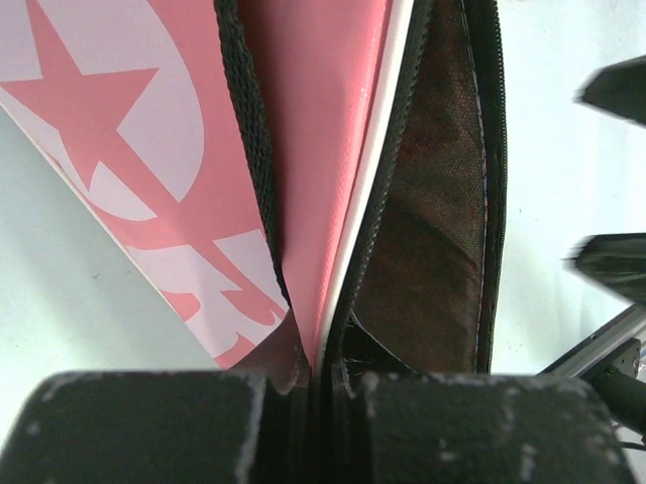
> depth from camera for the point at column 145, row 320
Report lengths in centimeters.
22.6 cm
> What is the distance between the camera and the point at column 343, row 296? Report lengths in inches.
3.2 in
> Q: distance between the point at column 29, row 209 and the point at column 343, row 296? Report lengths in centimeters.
18.4 cm
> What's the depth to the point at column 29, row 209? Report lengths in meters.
0.188 m
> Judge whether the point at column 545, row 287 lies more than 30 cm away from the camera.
yes
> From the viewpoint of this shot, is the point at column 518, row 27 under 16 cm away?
no
